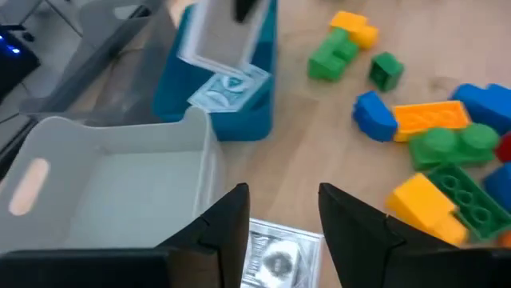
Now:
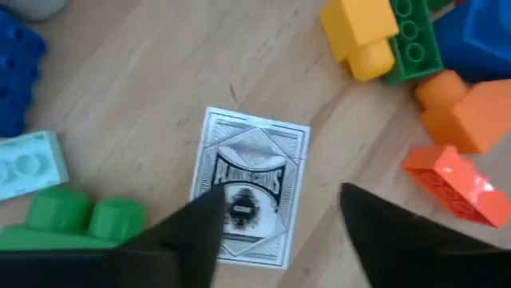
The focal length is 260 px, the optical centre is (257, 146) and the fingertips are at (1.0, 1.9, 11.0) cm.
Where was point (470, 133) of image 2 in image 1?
out of view
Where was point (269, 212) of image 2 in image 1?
out of view
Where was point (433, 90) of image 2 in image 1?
out of view
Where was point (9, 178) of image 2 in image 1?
out of view
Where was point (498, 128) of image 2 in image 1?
out of view
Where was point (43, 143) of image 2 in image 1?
out of view
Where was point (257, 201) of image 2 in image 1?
out of view
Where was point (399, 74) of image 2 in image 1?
[476, 238]
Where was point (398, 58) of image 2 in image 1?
[468, 225]
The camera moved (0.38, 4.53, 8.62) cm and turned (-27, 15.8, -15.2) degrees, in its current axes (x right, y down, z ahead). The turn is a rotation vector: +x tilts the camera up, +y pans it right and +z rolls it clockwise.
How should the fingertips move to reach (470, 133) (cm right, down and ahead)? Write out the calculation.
Same point in image 1: out of view, so can't triangulate
Depth: about 16.8 cm
Right of the camera: about 14.0 cm
Down from the camera: about -0.9 cm
Offset = (right, down, depth) - fingertips = (14.0, -0.9, 16.8) - (1.0, 1.9, 11.0) = (13.0, -2.8, 5.8) cm
Between the fingers? no
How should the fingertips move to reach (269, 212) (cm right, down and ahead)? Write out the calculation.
Same point in image 1: out of view, so can't triangulate
Depth: about 16.2 cm
Right of the camera = (x - centre x) * depth / focal length = (269 - 257) * 16.2 / 260 = 0.7 cm
Down from the camera = (y - centre y) * depth / focal length = (212 - 146) * 16.2 / 260 = 4.1 cm
Offset = (right, down, depth) - fingertips = (0.7, 4.1, 16.2) - (1.0, 1.9, 11.0) = (-0.3, 2.2, 5.2) cm
Between the fingers? no
